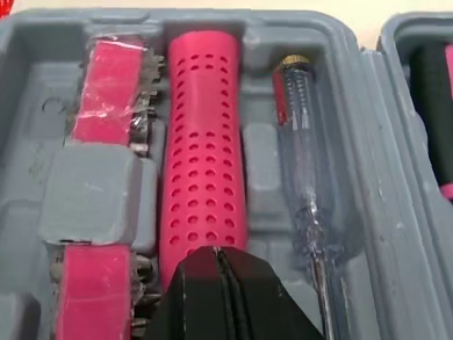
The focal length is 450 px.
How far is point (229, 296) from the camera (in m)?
0.08
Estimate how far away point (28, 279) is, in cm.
11.9
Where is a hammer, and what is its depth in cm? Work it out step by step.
Position in the image: (202, 140)
Edges: (165, 159), (242, 159)
Apparent size = 242 − 165 = 77 px
Real size ≈ 2.1 cm
Distance from the camera = focal length × real size ÷ apparent size = 450 × 2.1 ÷ 77 = 12.3 cm
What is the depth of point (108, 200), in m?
0.12
